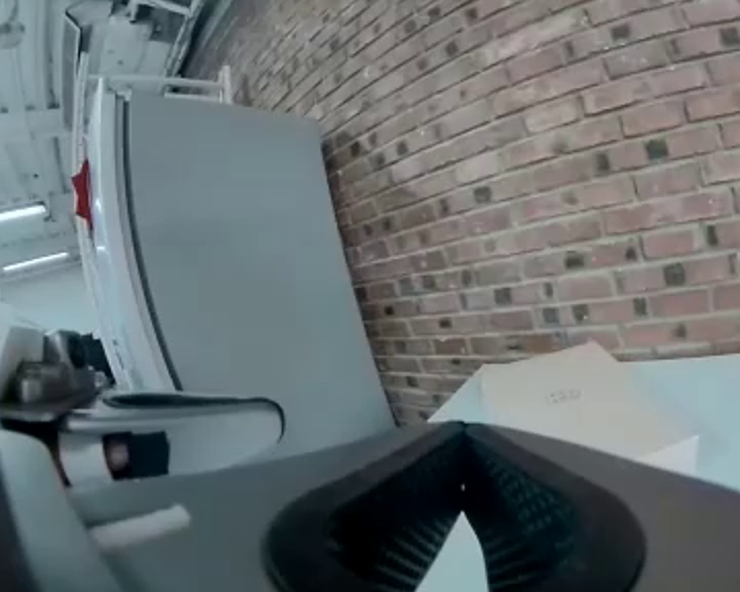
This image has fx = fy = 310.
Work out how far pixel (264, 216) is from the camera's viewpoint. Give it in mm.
723
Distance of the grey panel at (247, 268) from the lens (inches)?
27.3
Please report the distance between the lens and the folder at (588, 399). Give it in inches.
13.5
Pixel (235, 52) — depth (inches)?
49.5
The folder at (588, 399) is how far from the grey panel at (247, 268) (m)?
0.690
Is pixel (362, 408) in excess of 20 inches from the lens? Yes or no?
yes
